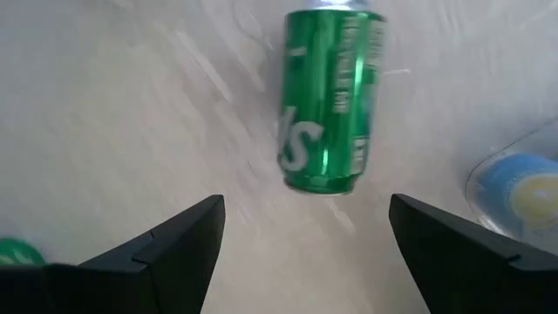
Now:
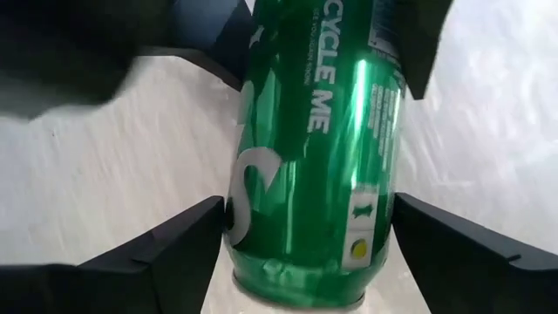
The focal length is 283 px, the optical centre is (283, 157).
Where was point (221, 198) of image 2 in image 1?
on the gripper
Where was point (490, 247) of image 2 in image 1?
on the gripper
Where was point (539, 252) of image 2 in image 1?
on the gripper
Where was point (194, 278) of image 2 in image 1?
on the gripper
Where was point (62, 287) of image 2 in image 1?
on the gripper
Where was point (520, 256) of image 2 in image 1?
on the gripper
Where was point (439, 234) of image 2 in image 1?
on the gripper
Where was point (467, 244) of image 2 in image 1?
on the gripper
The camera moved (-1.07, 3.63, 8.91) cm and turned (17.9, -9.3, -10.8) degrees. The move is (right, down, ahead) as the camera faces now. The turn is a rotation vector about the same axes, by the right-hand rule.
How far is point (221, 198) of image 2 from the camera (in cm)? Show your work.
Match in image 1: it moves with the camera, so can't triangulate
Depth by eye ≈ 10.3 cm
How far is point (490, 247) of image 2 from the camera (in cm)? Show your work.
Match in image 1: it moves with the camera, so can't triangulate
Depth by eye ≈ 6.4 cm
